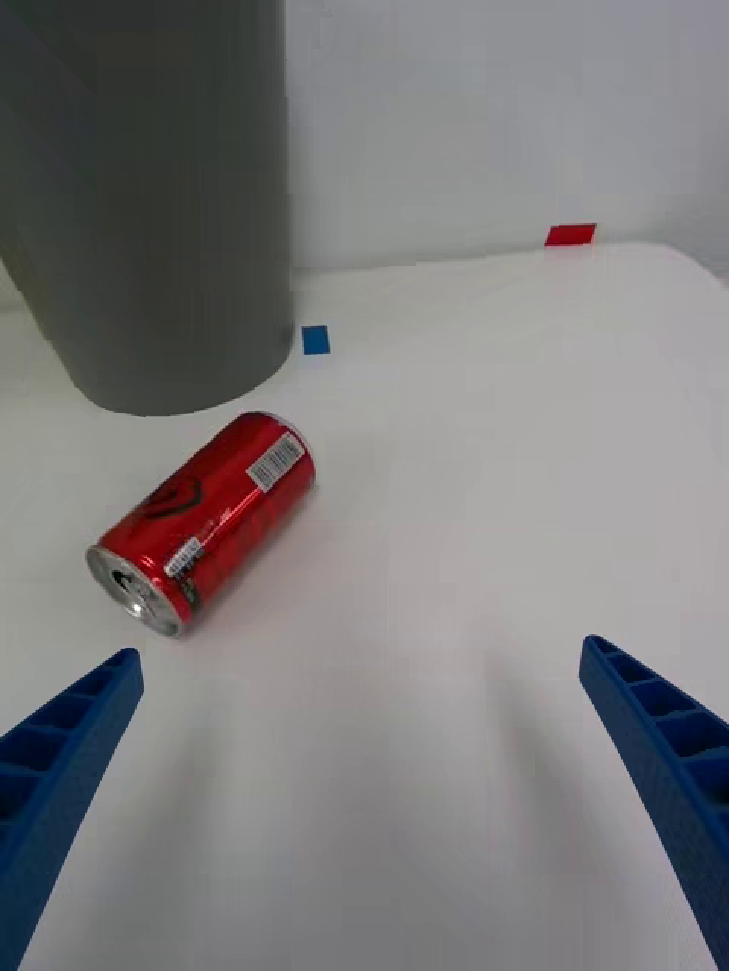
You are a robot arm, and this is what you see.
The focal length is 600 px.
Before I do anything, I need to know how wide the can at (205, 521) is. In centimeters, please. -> 4.9cm
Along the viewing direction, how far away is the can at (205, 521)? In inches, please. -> 9.7in
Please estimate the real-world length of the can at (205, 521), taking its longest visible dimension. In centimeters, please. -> 11.1cm
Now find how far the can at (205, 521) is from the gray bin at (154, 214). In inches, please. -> 5.9in
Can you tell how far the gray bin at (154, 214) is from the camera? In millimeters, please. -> 278mm
